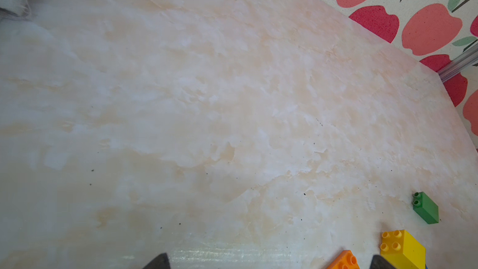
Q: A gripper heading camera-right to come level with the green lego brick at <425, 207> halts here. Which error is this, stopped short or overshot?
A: stopped short
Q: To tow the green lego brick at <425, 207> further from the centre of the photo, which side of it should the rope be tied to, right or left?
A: right
